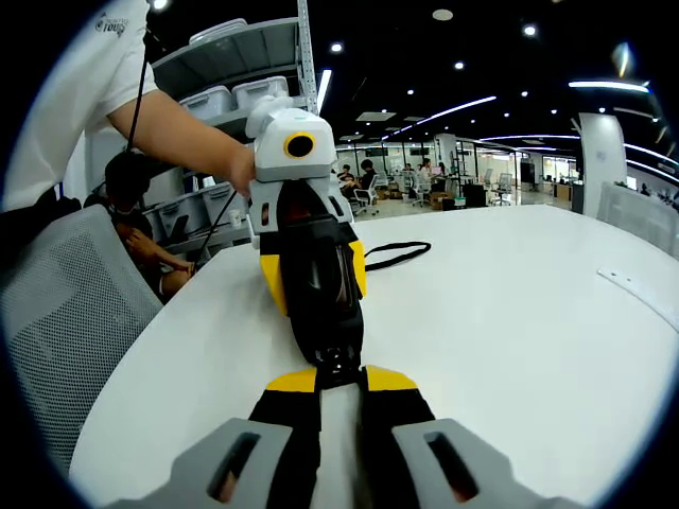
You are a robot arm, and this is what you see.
**Question:** distance pixel (193, 362) and pixel (506, 287)
[m] Number only.
**Answer:** 0.29

**Question:** Camera distance of pixel (227, 395), in m? Number only.
**Answer:** 0.11

**Question:** In this image, which is closer: pixel (421, 156) or pixel (483, 314)?
**Answer:** pixel (483, 314)

